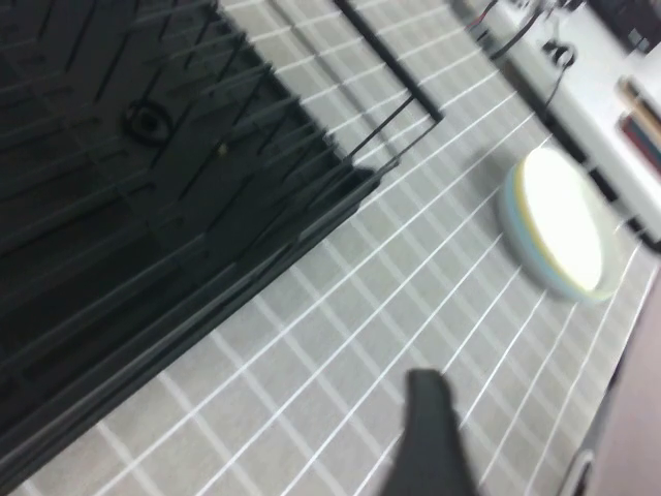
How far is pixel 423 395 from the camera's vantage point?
0.321ft

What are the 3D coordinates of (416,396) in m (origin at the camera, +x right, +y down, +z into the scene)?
(0.014, 0.022, 0.099)

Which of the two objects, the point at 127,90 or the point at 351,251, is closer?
the point at 127,90

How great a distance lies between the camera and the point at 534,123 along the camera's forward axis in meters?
0.86

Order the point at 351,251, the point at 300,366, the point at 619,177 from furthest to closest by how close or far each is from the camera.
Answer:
the point at 619,177, the point at 351,251, the point at 300,366

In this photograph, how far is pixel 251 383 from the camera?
420 mm

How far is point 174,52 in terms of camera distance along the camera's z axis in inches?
20.87

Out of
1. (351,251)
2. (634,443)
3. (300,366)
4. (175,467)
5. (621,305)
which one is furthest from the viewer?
(621,305)

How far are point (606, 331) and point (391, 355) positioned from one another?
12.81 inches

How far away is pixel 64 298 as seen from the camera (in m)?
0.37

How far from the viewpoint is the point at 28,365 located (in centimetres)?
34.0

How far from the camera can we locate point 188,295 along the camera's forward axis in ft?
1.37

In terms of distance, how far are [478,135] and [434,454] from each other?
0.72m

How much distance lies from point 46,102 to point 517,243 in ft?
1.52

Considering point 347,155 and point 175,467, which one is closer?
point 175,467

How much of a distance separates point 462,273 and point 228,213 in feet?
0.82

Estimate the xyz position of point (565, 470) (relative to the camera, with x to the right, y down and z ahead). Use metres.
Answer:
(0.208, 0.187, 0.547)

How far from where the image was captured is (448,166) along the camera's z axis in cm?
69.0

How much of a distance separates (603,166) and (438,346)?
2.026 feet

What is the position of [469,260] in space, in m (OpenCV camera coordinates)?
(0.143, 0.005, 0.623)

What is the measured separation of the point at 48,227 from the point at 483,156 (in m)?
0.52

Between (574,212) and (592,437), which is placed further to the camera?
(574,212)

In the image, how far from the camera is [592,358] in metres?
0.66
